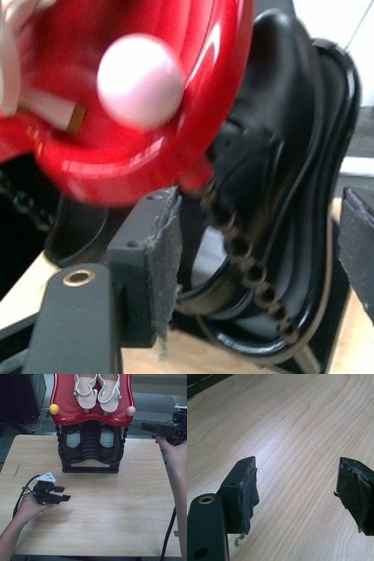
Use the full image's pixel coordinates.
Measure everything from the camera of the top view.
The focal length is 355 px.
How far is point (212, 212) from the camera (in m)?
0.178
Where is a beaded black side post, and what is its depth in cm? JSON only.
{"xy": [246, 251], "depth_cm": 20.3}
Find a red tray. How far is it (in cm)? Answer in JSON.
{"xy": [127, 161], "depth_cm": 14.7}
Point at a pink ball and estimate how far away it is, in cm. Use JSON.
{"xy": [139, 80], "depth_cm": 12.1}
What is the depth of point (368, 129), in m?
1.542
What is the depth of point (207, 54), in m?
0.136
